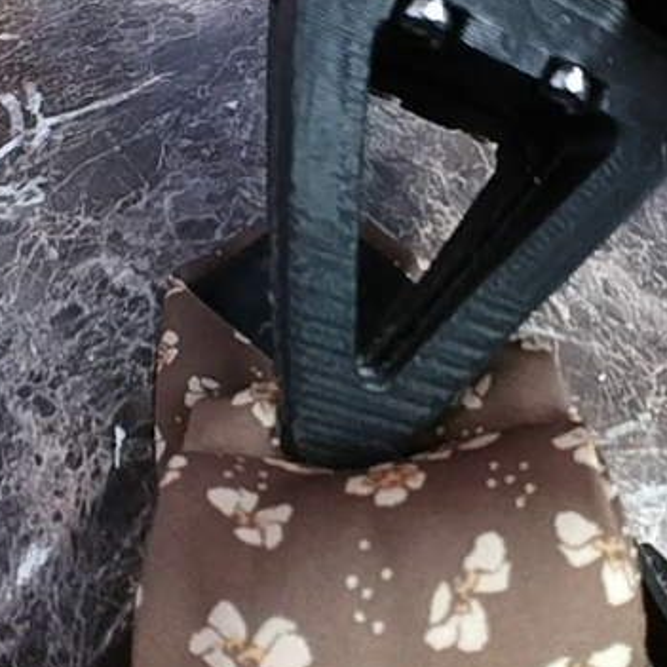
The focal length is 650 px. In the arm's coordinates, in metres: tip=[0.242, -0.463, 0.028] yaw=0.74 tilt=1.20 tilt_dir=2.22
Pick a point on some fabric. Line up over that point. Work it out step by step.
Fabric: at (472, 565)
Where the gripper would land: (427, 586)
Offset right in the picture ≈ -0.003 m
Offset up in the picture ≈ -0.006 m (measured in the arm's xy plane; from this camera angle, the point appears above the landing spot)
Picture right, in the arm's axes = (cos(yaw), sin(yaw)) = (cos(0.74), sin(0.74)) = (0.738, 0.674)
Picture up, in the arm's axes = (-sin(yaw), cos(yaw)) = (-0.674, 0.738)
Move = offset right · picture right + offset up · picture up = -0.003 · (0.738, 0.674) + (-0.006) · (-0.674, 0.738) = (0.002, -0.006) m
New position = tip + move = (0.242, -0.463) + (0.002, -0.006) = (0.244, -0.469) m
Length of the move = √(0.002² + (-0.006)²) = 0.006 m
Lined up already (within 0.02 m)? 0.006 < 0.02, so yes
